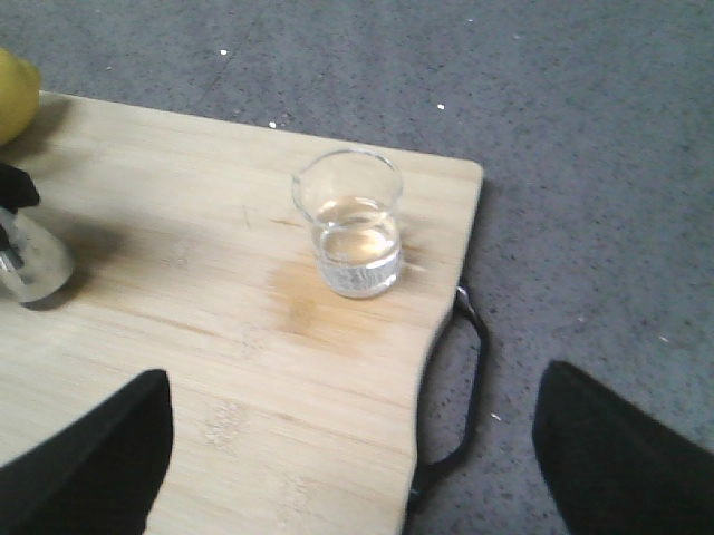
What's the distance between the spot at pixel (156, 32) and the spot at pixel (423, 217)? In centimeters, please. ~31.7 centimeters
How much more distant than the spot at pixel (393, 446) is the spot at pixel (423, 217)? In centimeters, please. ~7.4 centimeters
is the spot at pixel (401, 50) further away than 20 centimeters from cam
Yes or no? yes
distance from camera to the spot at pixel (646, 381)? In centimeters, please. ~25.6 centimeters
